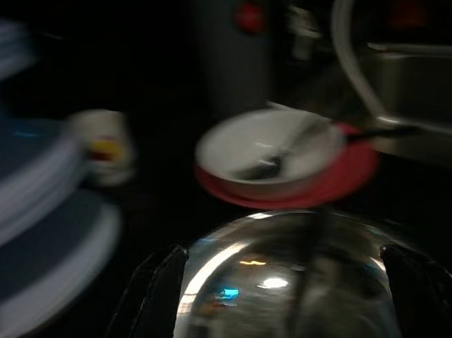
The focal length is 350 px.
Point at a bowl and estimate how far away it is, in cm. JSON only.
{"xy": [252, 136], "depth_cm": 42.6}
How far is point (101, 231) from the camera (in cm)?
35.7
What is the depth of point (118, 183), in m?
0.45
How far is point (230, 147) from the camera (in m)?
0.40
